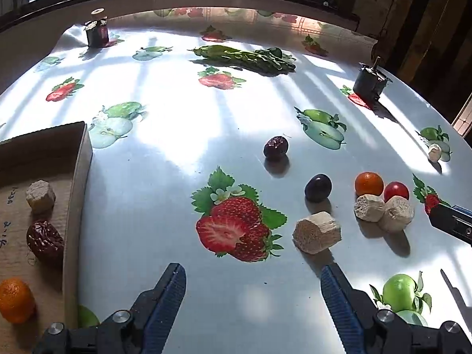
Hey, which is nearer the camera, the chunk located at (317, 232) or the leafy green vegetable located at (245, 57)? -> chunk
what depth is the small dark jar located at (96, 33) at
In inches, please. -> 15.1
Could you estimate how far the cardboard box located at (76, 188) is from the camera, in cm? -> 15.4
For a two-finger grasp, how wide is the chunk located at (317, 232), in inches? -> 1.5
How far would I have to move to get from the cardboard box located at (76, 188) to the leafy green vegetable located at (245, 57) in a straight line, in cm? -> 35.8
